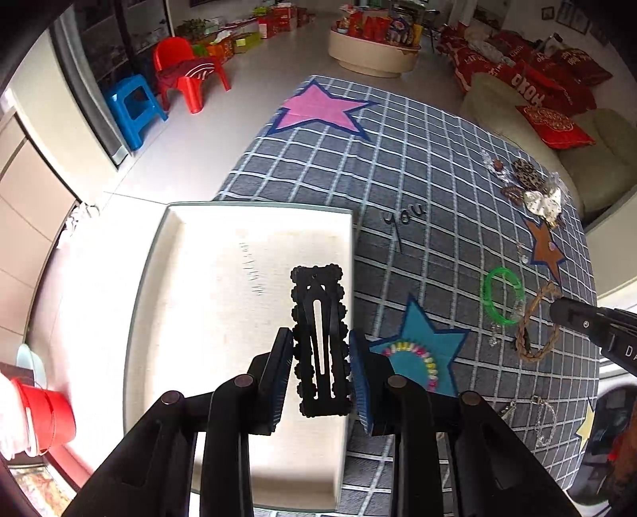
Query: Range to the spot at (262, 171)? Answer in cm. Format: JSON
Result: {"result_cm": 30}
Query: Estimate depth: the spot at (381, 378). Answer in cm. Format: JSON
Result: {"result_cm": 8}
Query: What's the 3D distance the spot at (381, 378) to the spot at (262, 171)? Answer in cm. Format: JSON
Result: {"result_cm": 30}
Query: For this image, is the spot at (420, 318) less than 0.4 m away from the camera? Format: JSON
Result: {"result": true}
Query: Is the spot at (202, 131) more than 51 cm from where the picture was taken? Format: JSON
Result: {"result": true}
